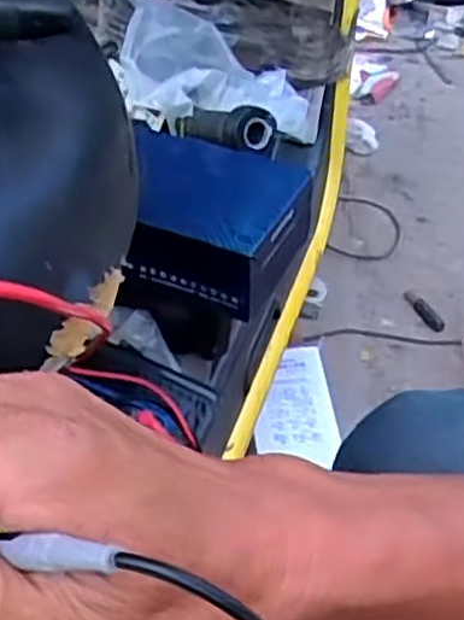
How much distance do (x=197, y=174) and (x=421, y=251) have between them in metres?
0.777

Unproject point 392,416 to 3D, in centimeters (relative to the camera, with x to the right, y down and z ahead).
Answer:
(8.5, 5.7, 44.4)

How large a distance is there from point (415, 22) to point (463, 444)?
1.475 metres

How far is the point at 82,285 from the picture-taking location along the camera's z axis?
295 millimetres

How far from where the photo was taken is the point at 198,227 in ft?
1.803

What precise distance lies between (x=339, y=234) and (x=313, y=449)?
41.3 cm

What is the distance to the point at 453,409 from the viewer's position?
0.439 metres

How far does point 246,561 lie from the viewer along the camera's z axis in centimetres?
23.4

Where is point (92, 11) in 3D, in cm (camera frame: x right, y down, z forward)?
(-14.9, -31.6, 89.9)

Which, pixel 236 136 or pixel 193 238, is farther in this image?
pixel 236 136

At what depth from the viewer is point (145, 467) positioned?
0.723 ft

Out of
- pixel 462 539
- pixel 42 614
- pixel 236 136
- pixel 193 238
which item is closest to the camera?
pixel 42 614

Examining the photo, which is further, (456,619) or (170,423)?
(170,423)

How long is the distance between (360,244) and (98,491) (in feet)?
3.714

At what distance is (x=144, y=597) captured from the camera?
0.210 metres

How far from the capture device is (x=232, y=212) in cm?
55.2

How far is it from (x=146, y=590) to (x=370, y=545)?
8.1 cm

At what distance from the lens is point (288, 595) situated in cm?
24.4

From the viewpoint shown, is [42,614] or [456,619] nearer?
[42,614]

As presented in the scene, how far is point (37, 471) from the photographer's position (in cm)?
19.7

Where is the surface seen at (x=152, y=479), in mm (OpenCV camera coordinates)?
(-21, 45, 220)

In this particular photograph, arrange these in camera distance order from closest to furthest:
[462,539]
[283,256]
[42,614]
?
[42,614] → [462,539] → [283,256]

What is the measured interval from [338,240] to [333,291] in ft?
0.351
